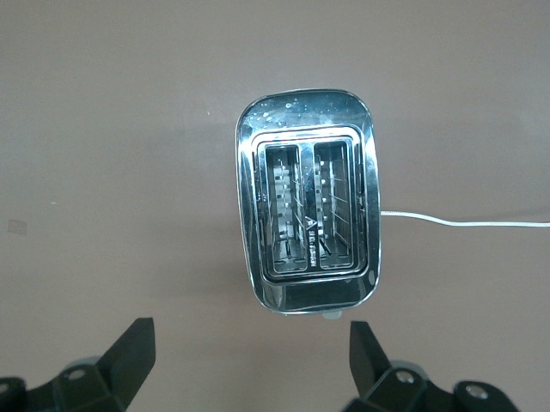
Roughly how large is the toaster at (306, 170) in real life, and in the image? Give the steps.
Actual size ~ 24.7 cm
Edges: (299, 89), (319, 311)
Apparent size = sqrt((319 - 299)**2 + (311 - 89)**2) = 223 px
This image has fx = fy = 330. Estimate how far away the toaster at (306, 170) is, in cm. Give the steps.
Distance from the camera = focal length * actual size / apparent size = 330 * 24.7 / 223 = 36.6 cm
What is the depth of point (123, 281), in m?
0.555
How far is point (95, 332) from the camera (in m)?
0.564
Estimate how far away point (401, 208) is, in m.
0.550
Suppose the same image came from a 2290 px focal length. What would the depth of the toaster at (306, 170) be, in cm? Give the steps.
Distance from the camera = focal length * actual size / apparent size = 2290 * 24.7 / 223 = 253.6 cm
